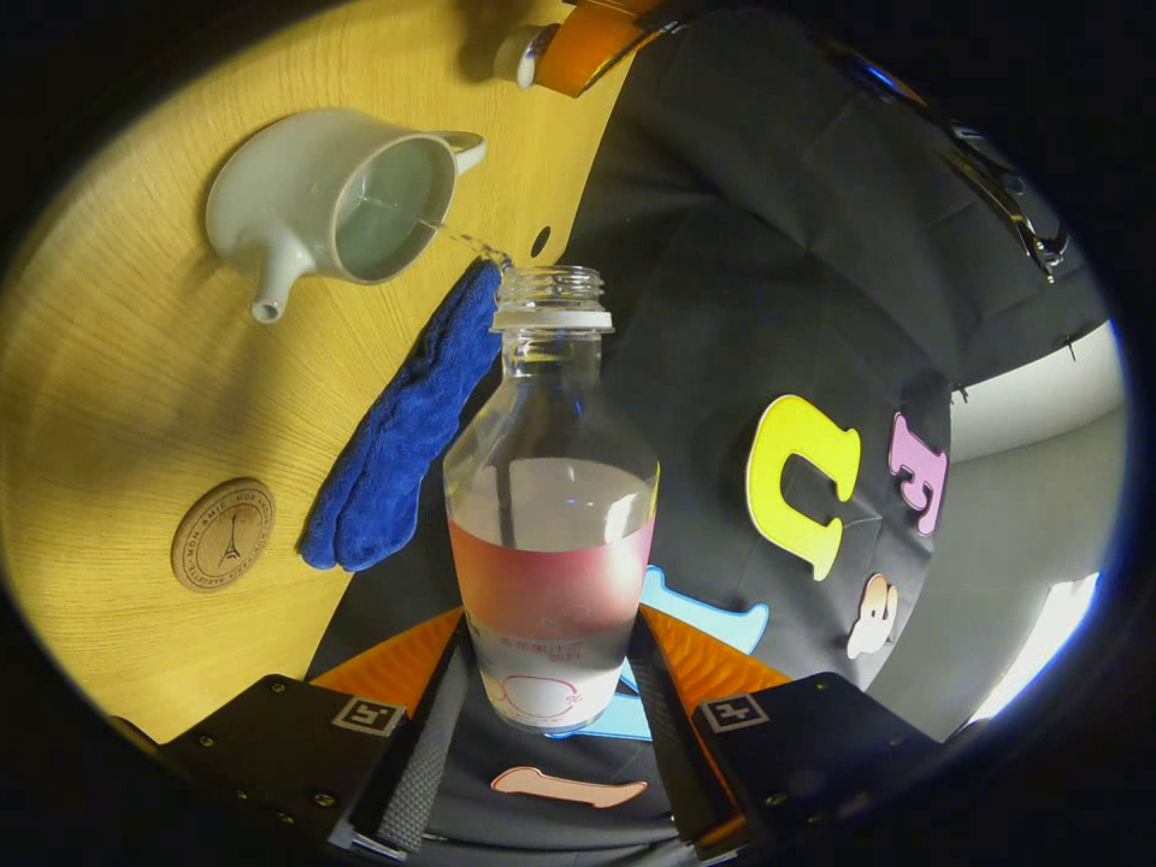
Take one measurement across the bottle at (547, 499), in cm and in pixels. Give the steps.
Real span ≈ 5.5 cm
Edge pixels: (446, 499), (655, 499)
Apparent span = 655 - 446 = 209 px
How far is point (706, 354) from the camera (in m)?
0.608
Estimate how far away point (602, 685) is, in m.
0.118
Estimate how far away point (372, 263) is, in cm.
11.2
